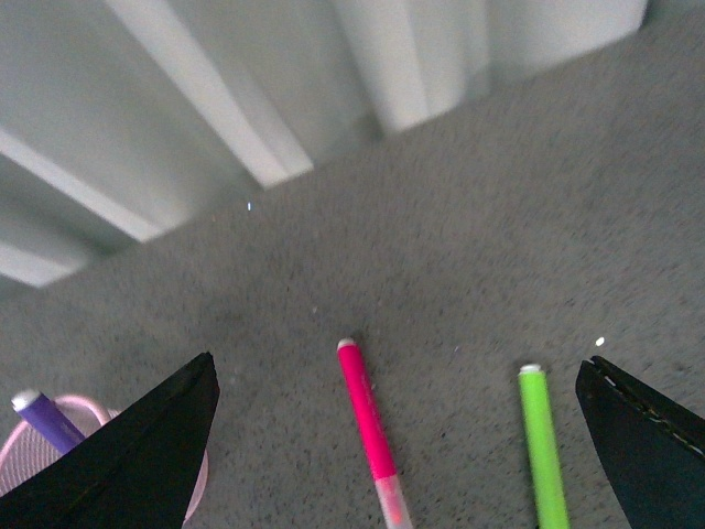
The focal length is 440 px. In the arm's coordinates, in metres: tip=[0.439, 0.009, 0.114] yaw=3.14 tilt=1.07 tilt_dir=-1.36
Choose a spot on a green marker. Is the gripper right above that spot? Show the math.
Green marker: at (552, 507)
Spot straight below the gripper: (483, 460)
Error right in the image ≈ 0.034 m
Error up in the image ≈ -0.027 m
Image right, in the arm's axes = (cos(yaw), sin(yaw)) = (cos(3.14), sin(3.14)) = (-1.000, 0.002)
Image up, in the arm's axes = (-sin(yaw), cos(yaw)) = (-0.002, -1.000)
Move = error right × image right + error up × image up = 0.034 × (-1.000, 0.002) + (-0.027) × (-0.002, -1.000) = (-0.034, 0.027) m
New position = tip + move = (0.439, 0.009) + (-0.034, 0.027) = (0.405, 0.036) m
Length of the move = √((-0.034)² + 0.027²) = 0.043 m
Lined up (within 0.02 m)? 0.043 ≥ 0.02, so no
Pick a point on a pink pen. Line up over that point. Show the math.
Pink pen: at (376, 445)
Spot straight below the gripper: (483, 460)
Error right in the image ≈ -0.065 m
Error up in the image ≈ 0.009 m
Image right, in the arm's axes = (cos(yaw), sin(yaw)) = (cos(3.14), sin(3.14)) = (-1.000, 0.002)
Image up, in the arm's axes = (-sin(yaw), cos(yaw)) = (-0.002, -1.000)
Move = error right × image right + error up × image up = -0.065 × (-1.000, 0.002) + 0.009 × (-0.002, -1.000) = (0.065, -0.009) m
New position = tip + move = (0.439, 0.009) + (0.065, -0.009) = (0.504, 0.000) m
Length of the move = √(0.065² + (-0.009)²) = 0.066 m
Lined up before the move (within 0.02 m)? 0.066 ≥ 0.02, so no
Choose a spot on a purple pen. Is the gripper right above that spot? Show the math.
Purple pen: at (35, 408)
Spot straight below the gripper: (483, 460)
Error right in the image ≈ -0.245 m
Error up in the image ≈ 0.023 m
Image right, in the arm's axes = (cos(yaw), sin(yaw)) = (cos(3.14), sin(3.14)) = (-1.000, 0.002)
Image up, in the arm's axes = (-sin(yaw), cos(yaw)) = (-0.002, -1.000)
Move = error right × image right + error up × image up = -0.245 × (-1.000, 0.002) + 0.023 × (-0.002, -1.000) = (0.245, -0.023) m
New position = tip + move = (0.439, 0.009) + (0.245, -0.023) = (0.684, -0.014) m
Length of the move = √(0.245² + (-0.023)²) = 0.246 m
Lined up (within 0.02 m)? 0.246 ≥ 0.02, so no
